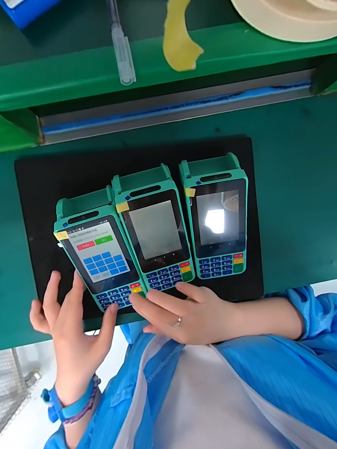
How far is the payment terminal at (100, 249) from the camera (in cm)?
24.6
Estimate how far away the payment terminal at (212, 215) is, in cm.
25.0
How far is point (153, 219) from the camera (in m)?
0.22
